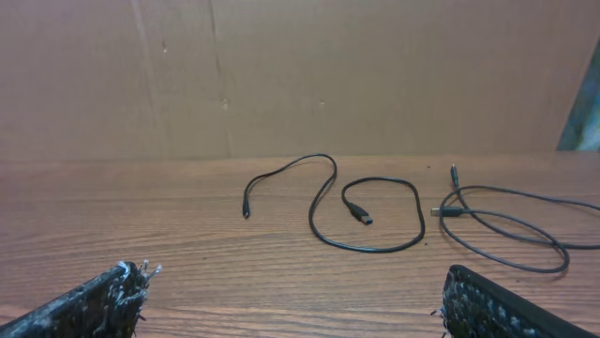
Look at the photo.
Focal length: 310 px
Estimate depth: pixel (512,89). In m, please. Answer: Pixel (512,89) sits 0.559m from the camera.
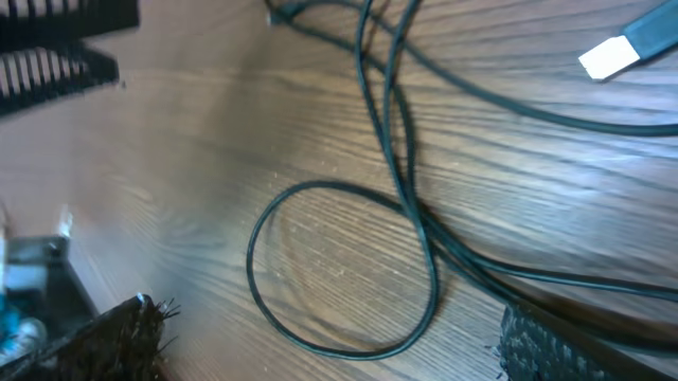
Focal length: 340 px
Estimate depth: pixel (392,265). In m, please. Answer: Pixel (392,265) sits 0.206m from the camera.
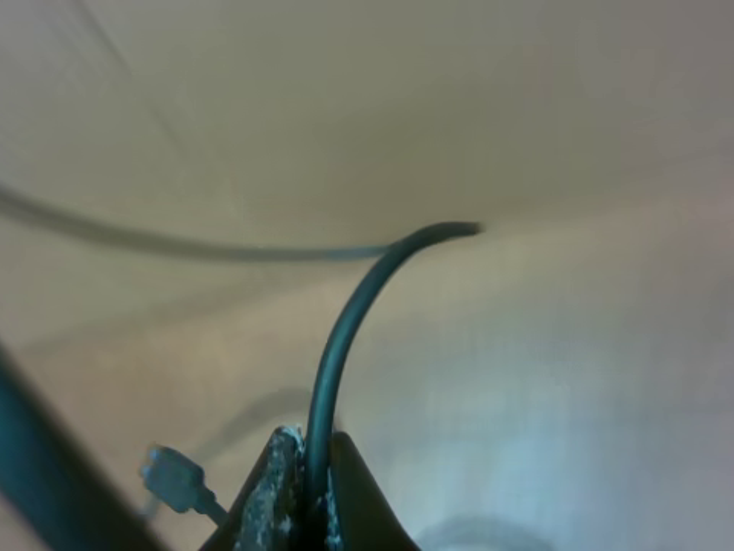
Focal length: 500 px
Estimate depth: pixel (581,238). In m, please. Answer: Pixel (581,238) sits 0.418m from the camera.
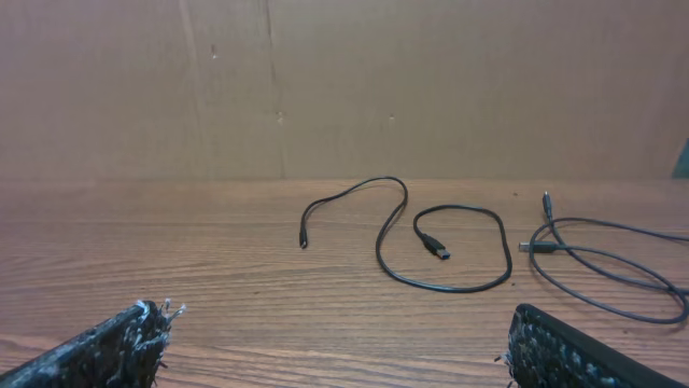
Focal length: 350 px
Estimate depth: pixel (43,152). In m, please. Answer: Pixel (43,152) sits 0.682m from the camera.
